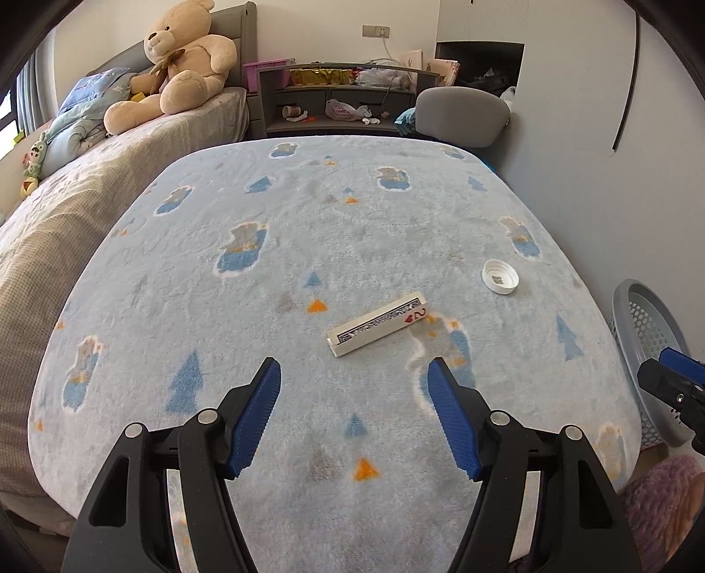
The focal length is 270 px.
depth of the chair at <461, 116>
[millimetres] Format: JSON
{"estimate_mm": 691}
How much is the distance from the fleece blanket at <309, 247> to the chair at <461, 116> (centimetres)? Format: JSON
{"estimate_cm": 80.4}
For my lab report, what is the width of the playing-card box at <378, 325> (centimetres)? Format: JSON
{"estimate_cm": 2.1}
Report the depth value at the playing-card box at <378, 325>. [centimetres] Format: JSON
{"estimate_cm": 19.6}
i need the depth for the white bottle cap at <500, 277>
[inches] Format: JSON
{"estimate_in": 9.9}
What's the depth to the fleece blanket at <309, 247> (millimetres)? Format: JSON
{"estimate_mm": 267}
